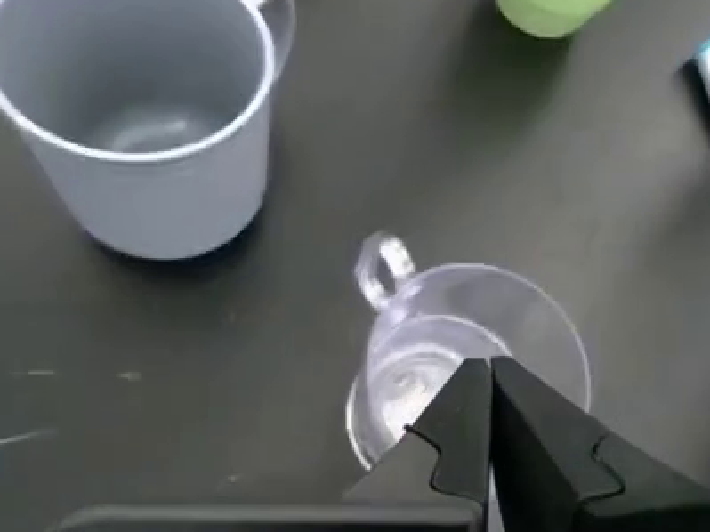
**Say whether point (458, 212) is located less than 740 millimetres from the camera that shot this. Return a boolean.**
true

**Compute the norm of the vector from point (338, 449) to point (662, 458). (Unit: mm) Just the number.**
160

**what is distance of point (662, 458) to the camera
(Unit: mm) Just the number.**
266

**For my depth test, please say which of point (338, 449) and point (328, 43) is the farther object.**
point (328, 43)

